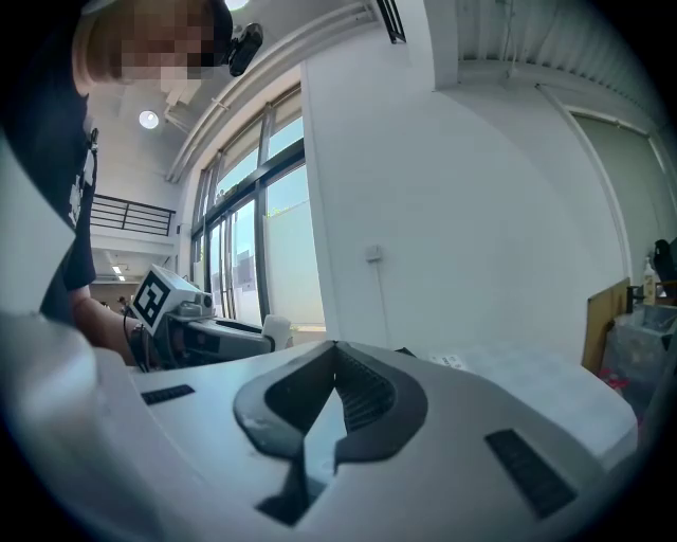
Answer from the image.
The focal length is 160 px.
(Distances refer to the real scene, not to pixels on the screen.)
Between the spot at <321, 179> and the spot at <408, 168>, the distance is 61.4cm.
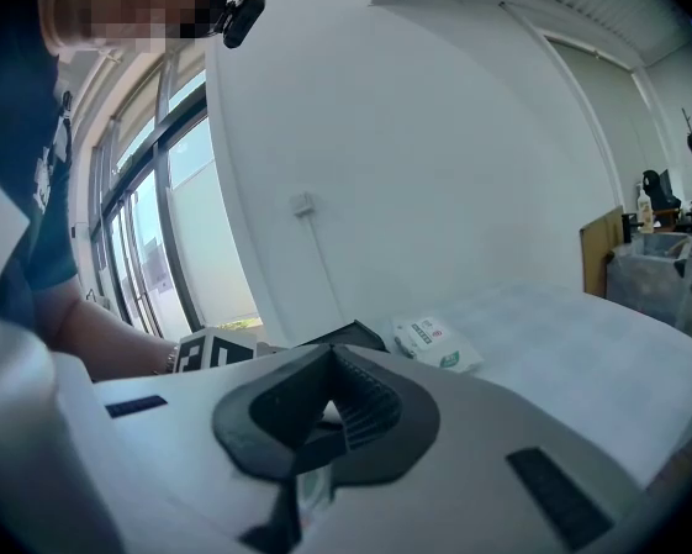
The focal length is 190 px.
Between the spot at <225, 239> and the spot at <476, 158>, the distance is 152.0cm.
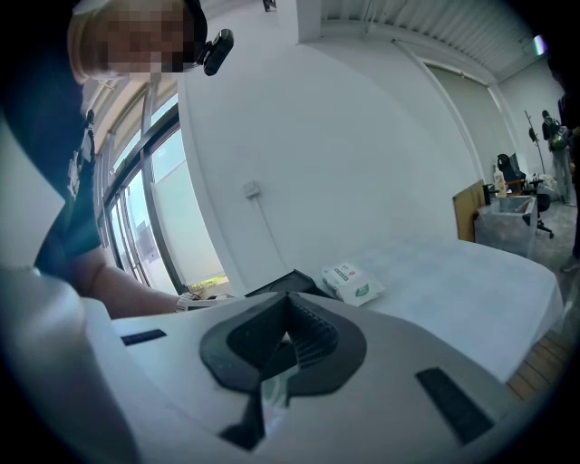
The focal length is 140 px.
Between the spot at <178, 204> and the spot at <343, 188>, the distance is 151.0cm.
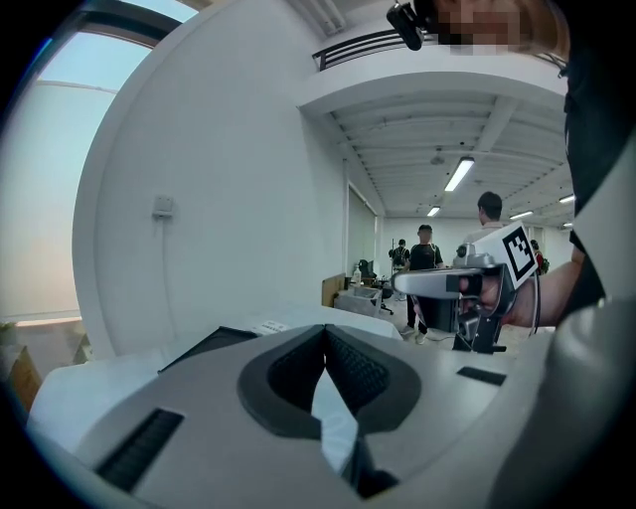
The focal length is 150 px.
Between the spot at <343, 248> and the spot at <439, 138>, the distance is 208.4cm.
